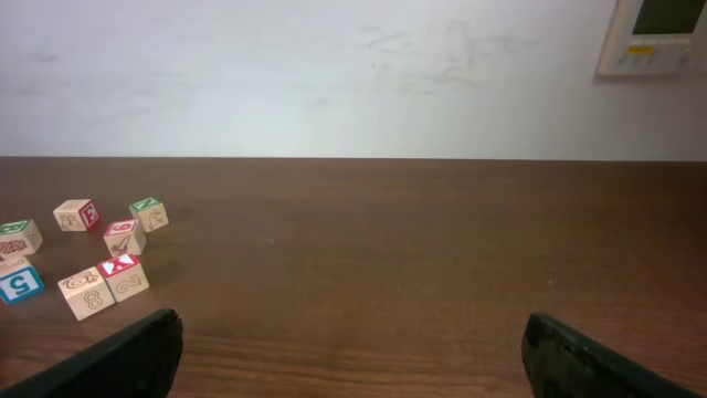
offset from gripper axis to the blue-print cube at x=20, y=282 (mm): left: 318; down: 144
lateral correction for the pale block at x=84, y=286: left
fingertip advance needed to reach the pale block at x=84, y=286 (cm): 18.0
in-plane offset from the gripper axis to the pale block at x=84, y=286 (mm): left: 237; down: 132
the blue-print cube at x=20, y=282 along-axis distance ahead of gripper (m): 0.202
